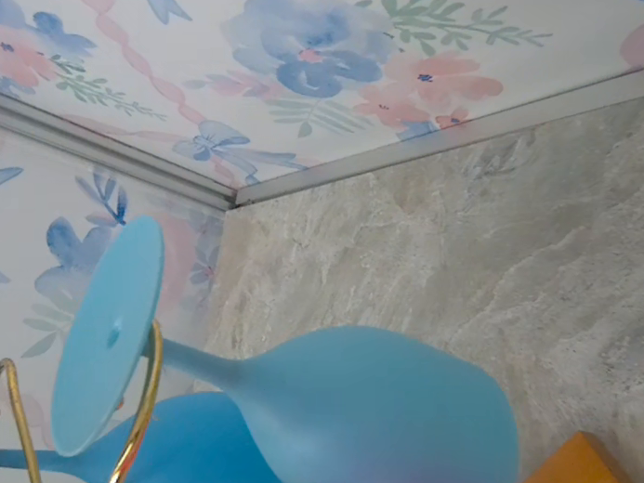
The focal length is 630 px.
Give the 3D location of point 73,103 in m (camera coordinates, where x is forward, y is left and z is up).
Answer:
(0.734, 0.296, 0.151)

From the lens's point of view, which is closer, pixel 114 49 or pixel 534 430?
pixel 534 430

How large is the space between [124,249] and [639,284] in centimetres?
33.8

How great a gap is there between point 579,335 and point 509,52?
8.04 inches

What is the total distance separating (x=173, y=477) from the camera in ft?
0.99

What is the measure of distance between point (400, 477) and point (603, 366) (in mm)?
242

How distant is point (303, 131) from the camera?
0.68 meters

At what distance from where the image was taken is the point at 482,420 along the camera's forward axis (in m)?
0.25

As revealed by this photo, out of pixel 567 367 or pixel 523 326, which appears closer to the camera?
pixel 567 367

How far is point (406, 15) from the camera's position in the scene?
1.531 ft

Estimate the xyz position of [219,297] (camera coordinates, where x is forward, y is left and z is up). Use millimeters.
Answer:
(845, 144, -74)

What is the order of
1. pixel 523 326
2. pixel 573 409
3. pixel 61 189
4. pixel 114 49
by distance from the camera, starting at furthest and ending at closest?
pixel 61 189 > pixel 114 49 > pixel 523 326 > pixel 573 409

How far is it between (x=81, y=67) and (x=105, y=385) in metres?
0.54

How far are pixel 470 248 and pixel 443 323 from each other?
0.06 meters

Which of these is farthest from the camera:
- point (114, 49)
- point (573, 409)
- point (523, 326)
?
point (114, 49)

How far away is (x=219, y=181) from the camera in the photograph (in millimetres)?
902

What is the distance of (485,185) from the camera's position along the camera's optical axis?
0.53 meters

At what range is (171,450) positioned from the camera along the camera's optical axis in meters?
0.31

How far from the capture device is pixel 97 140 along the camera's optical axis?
2.645ft

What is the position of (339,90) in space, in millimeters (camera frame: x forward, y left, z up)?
(587, -13, 130)

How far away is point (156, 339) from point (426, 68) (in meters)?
0.40

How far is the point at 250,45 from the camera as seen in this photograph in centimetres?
54.5

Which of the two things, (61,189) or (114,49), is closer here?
(114,49)
